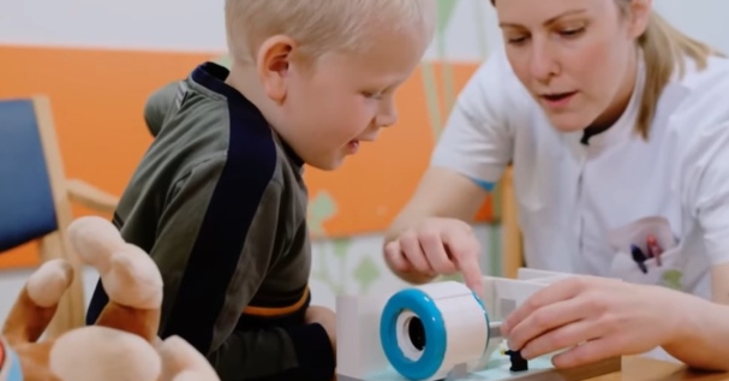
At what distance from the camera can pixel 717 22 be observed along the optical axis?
2788 millimetres

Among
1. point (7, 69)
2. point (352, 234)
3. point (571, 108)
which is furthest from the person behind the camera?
point (352, 234)

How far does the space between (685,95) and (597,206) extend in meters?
0.20

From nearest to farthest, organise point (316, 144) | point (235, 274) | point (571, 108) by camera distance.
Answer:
point (235, 274) < point (316, 144) < point (571, 108)

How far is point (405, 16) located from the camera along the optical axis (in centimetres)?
72

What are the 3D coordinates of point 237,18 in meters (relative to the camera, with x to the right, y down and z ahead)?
(-0.10, -0.14, 0.74)

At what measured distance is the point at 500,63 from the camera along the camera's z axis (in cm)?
148

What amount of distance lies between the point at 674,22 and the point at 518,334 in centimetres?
215

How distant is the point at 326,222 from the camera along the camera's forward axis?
1926 millimetres

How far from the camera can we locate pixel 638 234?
1286mm

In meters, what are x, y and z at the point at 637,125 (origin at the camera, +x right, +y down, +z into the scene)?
(0.39, -0.09, 1.29)

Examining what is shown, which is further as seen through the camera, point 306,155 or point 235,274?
point 306,155

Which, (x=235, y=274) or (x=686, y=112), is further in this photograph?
(x=686, y=112)

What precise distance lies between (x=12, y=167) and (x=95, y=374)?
83cm

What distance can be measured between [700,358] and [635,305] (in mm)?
75

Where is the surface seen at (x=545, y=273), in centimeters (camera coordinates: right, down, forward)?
(18, 8, 88)

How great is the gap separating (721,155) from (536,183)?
0.31 metres

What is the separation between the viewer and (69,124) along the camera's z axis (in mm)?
1573

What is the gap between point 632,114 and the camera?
1297 millimetres

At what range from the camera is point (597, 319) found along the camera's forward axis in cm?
79

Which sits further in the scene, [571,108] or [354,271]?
[354,271]

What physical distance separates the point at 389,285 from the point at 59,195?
99cm

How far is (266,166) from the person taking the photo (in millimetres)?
655
